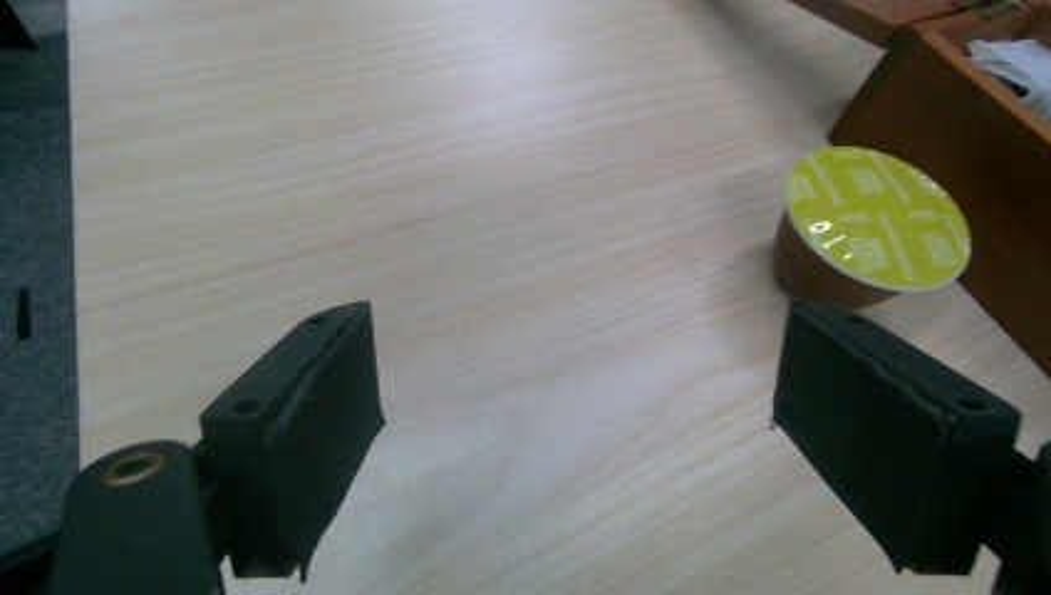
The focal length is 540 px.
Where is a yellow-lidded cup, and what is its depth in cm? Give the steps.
Pixel: (873, 234)
Endpoints: (784, 213), (971, 251)
Apparent size = √((971 − 784)² + (251 − 213)²) = 191 px
True size ≈ 5.3 cm
Depth = focal length × true size ÷ apparent size = 540 × 5.3 ÷ 191 = 15.0 cm
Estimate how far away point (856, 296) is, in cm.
15.7
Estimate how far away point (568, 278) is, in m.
0.18
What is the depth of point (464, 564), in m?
0.14
